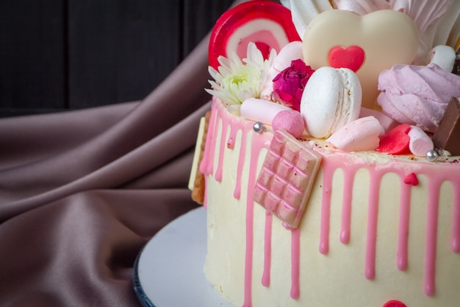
Between the pink rose @ column 292, row 84 and the white chrysanthemum flower @ column 240, row 76, the distance is two inches.
The white macaron @ column 331, row 101 lies at a distance from the white chocolate heart @ column 365, row 34 of about two inches.
Measured from the camera, the red heart candy @ column 395, row 140 is twenty-three inches away.
Going straight from the red heart candy @ column 395, row 140 to the point at column 104, row 260 covers eleven inches.
The pink rose sits twenty-four inches from the camera.
The pink chocolate drip @ column 432, row 236 and the point at column 241, row 16 are eight inches apart.
A string stretched from the point at column 338, row 30 to the point at column 322, row 240 would measure five inches.
Of the white chrysanthemum flower and the pink chocolate drip @ column 432, row 236, nearest the camera position is the pink chocolate drip.
